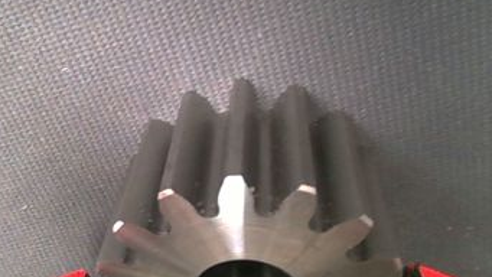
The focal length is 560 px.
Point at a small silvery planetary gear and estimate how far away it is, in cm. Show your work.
Position in the image: (247, 250)
Endpoints: (112, 227), (386, 236)
Span in pixels = sqrt((386 - 112)**2 + (236 - 227)**2) = 274 px
Actual span ~ 4.3 cm
Distance = focal length * actual span / span in pixels = 560 * 4.3 / 274 = 8.8 cm
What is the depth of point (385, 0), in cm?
7.4
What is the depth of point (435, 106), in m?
0.082
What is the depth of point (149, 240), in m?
0.084
